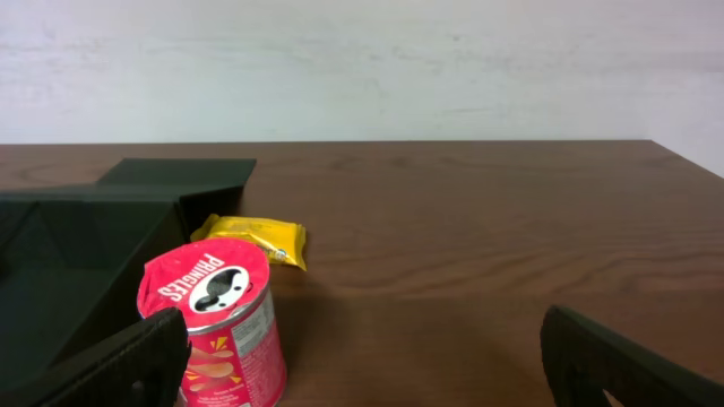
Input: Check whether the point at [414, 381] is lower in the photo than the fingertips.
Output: yes
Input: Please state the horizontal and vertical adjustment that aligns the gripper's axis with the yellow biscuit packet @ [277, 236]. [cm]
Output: left 8cm, down 11cm
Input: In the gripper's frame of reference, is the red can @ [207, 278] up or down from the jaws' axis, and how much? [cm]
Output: down 5cm
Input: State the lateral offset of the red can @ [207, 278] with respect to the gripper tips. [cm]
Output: left 8cm
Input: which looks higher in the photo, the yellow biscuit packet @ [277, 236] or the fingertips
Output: the yellow biscuit packet @ [277, 236]
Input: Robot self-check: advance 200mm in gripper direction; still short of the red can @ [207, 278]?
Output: no
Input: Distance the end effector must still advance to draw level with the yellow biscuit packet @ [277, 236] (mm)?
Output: 233mm
